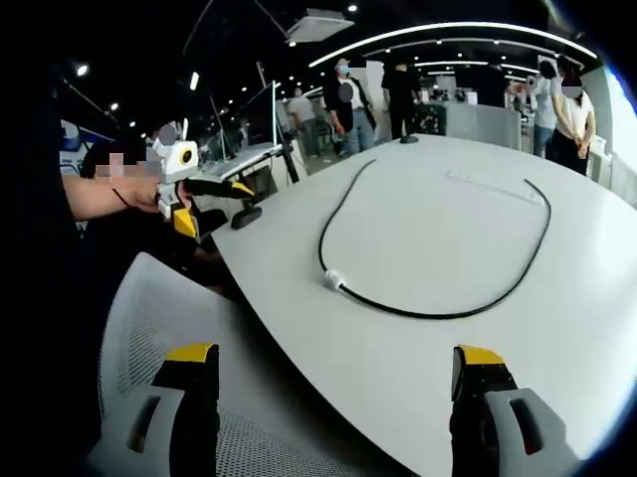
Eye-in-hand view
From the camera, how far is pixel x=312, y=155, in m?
4.127

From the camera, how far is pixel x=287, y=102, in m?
3.360

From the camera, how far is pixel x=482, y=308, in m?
0.197

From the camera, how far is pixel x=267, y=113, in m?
0.601

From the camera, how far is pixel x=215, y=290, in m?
0.672

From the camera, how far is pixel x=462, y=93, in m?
2.432

